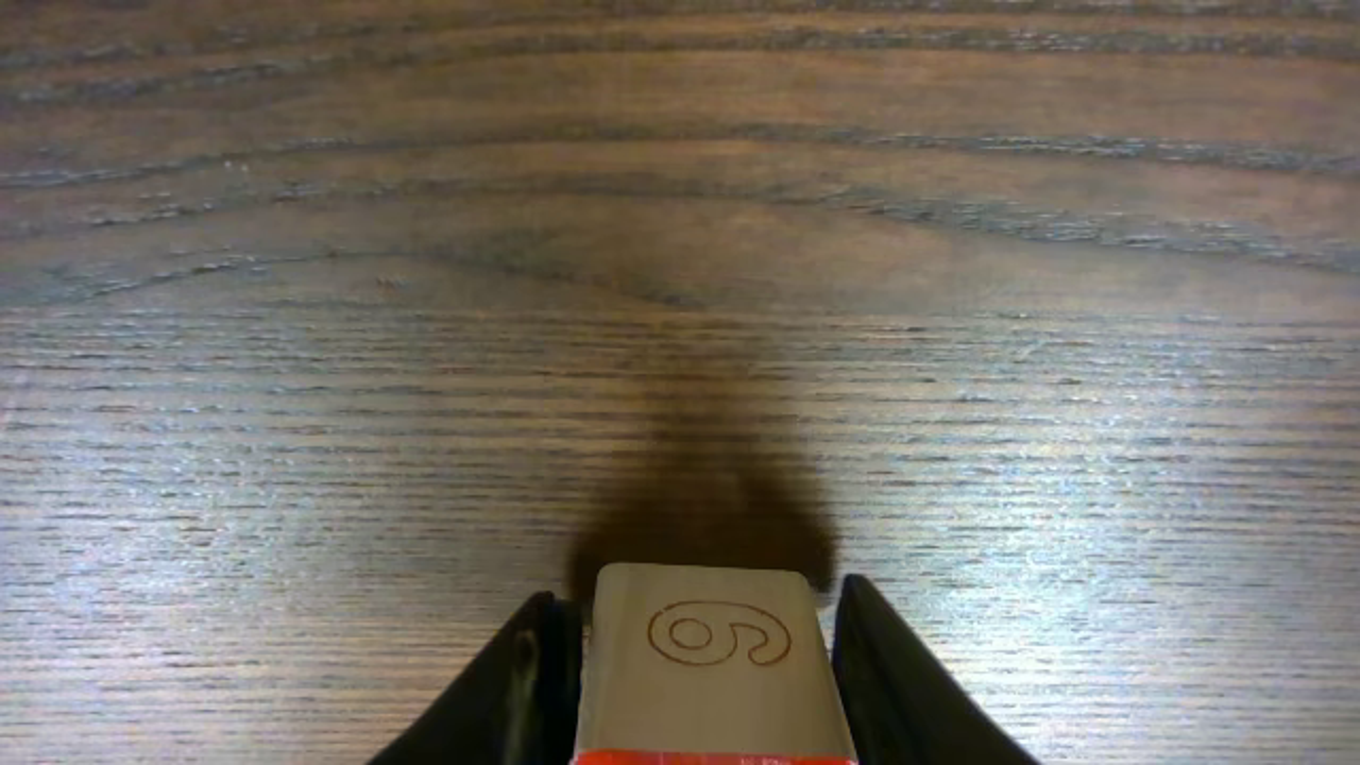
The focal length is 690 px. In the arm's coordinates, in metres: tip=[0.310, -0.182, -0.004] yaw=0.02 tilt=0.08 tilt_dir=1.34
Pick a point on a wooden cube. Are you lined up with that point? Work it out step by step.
Wooden cube: at (706, 651)
Going straight down, the gripper lands at: (674, 599)
Gap right in the image ≈ 0.004 m
Gap up in the image ≈ 0.007 m (measured in the arm's xy plane; from this camera angle, the point appears below the landing spot)
Image right, in the arm's axes = (cos(yaw), sin(yaw)) = (cos(0.02), sin(0.02)) = (1.000, 0.020)
Image up, in the arm's axes = (-sin(yaw), cos(yaw)) = (-0.020, 1.000)
Move = gap right * image right + gap up * image up = 0.004 * (1.000, 0.020) + 0.007 * (-0.020, 1.000) = (0.004, 0.007) m
New position = tip + move = (0.310, -0.182) + (0.004, 0.007) = (0.314, -0.175) m
Distance to move = sqrt(0.004^2 + 0.007^2) = 0.008 m
Lined up (within 0.02 m)? 0.008 < 0.02, so yes
